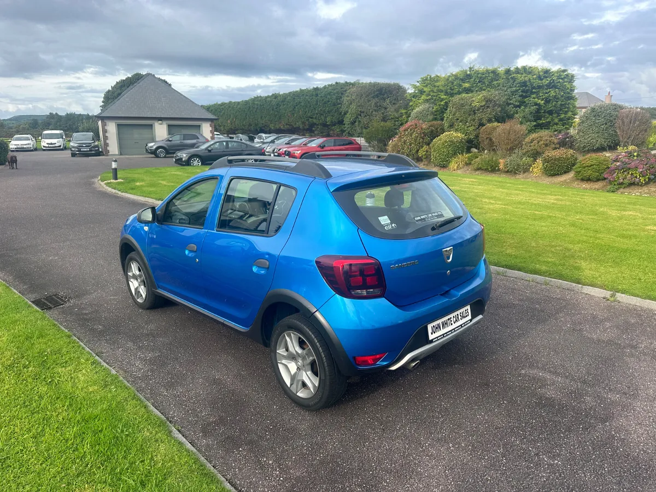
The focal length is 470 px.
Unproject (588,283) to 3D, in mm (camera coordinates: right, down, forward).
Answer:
(3419, 492, 6141)

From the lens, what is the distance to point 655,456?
2984 mm

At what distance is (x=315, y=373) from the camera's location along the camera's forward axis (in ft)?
11.4

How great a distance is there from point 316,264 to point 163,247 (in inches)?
86.1

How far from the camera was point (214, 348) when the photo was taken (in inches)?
177

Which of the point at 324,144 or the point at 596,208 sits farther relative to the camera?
the point at 324,144

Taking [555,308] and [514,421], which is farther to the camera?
[555,308]

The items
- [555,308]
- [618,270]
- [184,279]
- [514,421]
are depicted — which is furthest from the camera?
[618,270]

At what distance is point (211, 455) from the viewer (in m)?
3.01

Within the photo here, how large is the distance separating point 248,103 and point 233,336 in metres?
63.7

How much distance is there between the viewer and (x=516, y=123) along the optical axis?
22.5m

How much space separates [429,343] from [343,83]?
197ft

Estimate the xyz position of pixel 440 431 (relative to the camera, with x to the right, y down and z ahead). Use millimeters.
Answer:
(784, 1285, 3250)

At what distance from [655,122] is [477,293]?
2419 cm

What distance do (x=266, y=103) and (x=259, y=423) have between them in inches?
2453

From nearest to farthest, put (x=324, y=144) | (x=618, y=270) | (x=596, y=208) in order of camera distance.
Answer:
(x=618, y=270)
(x=596, y=208)
(x=324, y=144)

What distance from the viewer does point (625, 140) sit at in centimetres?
2102

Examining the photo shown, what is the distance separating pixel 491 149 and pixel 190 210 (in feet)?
71.6

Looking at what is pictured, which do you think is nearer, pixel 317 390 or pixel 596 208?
pixel 317 390

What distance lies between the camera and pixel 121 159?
30500 millimetres

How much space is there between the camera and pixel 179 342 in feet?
15.1

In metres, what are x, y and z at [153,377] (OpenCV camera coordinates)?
(-1.48, 1.12, 3.97)

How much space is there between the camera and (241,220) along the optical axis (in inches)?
155
